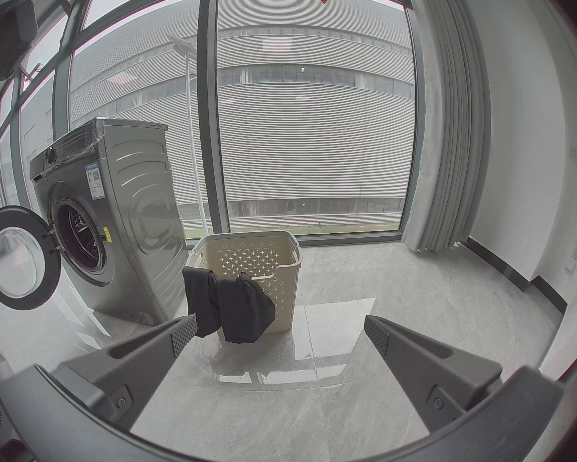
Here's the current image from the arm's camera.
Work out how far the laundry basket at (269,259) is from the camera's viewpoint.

Approximately 30.9 inches

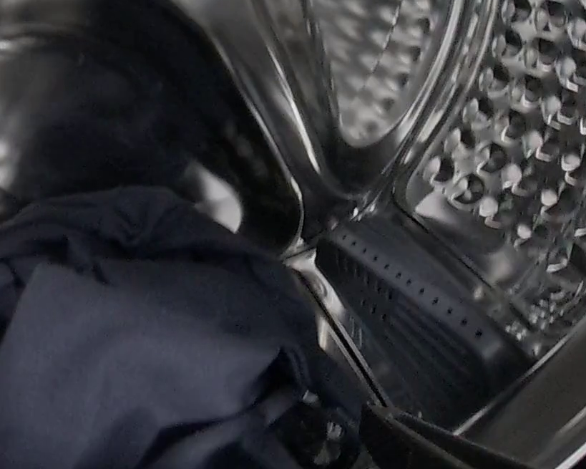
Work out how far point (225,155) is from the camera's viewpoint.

Approximately 9.4 inches

